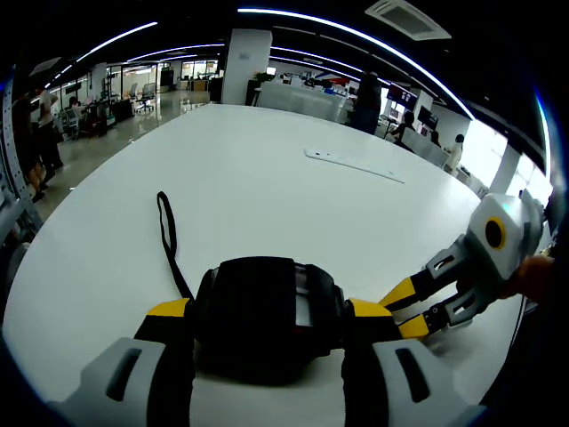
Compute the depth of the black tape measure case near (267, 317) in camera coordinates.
around 69 mm

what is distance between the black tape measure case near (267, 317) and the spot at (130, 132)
around 3888 mm

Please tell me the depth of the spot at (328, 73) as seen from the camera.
around 4702 mm

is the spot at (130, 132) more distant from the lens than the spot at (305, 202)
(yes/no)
yes

